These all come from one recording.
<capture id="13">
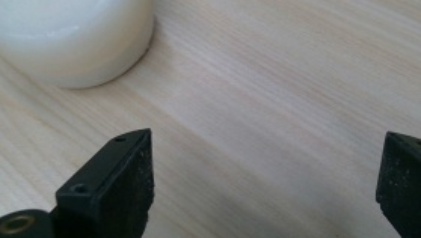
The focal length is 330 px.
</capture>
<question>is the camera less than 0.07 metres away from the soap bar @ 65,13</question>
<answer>No</answer>
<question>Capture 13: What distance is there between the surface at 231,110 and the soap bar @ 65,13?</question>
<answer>Around 0.073 metres</answer>
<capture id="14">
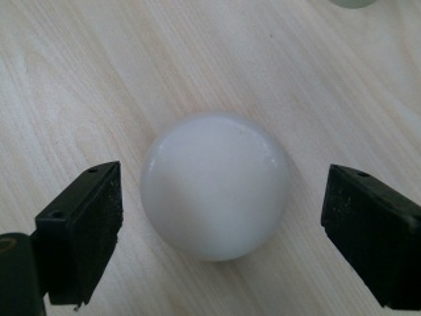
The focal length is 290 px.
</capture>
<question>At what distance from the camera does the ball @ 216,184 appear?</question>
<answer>Around 0.119 metres</answer>
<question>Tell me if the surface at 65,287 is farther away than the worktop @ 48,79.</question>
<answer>No</answer>
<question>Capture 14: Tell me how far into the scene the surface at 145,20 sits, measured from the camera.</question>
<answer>Around 0.155 metres</answer>
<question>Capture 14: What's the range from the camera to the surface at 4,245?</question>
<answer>Around 0.060 metres</answer>
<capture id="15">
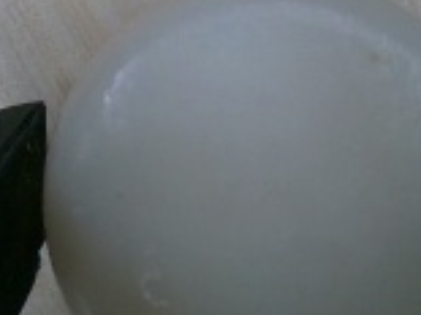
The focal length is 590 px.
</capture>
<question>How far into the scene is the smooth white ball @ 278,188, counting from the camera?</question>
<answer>Around 0.071 metres</answer>
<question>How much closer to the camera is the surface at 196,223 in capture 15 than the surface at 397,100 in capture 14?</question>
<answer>0.091 metres</answer>
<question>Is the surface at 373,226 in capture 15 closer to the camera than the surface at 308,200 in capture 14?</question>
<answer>Yes</answer>
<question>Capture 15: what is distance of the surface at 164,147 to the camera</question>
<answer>Around 0.070 metres</answer>
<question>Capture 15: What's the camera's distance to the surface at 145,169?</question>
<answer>Around 0.070 metres</answer>
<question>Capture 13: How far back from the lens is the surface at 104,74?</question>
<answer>Around 0.139 metres</answer>
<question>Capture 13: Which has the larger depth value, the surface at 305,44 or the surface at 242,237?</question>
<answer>The surface at 305,44</answer>
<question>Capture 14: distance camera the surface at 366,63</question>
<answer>Around 0.161 metres</answer>
